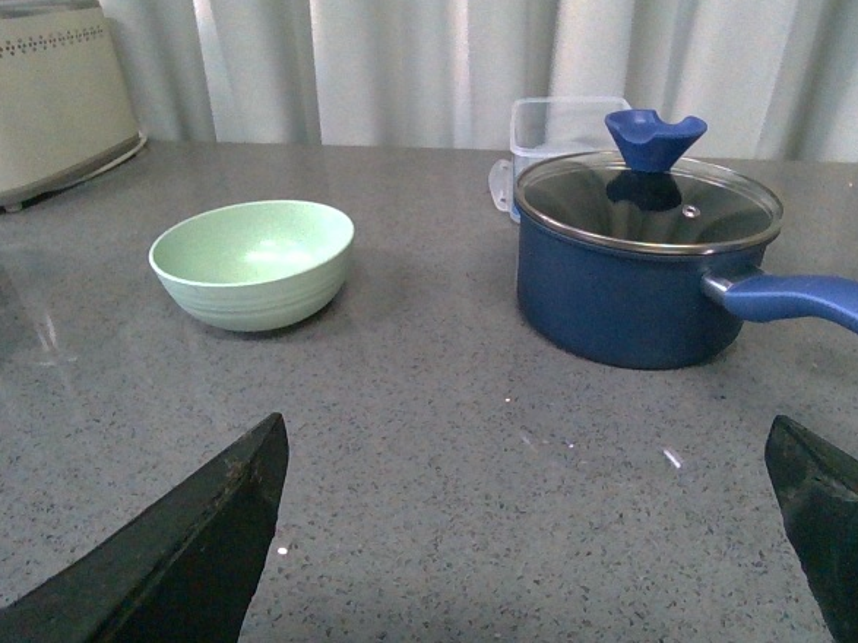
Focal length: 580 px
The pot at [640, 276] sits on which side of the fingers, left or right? Confirmed: right.
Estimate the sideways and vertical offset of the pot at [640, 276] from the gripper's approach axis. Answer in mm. It's 88mm right and 82mm down.
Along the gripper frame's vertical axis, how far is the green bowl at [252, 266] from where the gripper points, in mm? Move the gripper 135mm down.
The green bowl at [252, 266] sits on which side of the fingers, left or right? Confirmed: left.
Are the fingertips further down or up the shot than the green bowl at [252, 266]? The fingertips are further down in the shot.
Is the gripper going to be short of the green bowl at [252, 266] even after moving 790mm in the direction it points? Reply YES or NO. NO
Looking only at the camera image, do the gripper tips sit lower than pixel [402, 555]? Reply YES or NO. NO.
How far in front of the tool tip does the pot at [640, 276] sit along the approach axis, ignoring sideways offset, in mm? Roughly 212mm ahead of the tips.
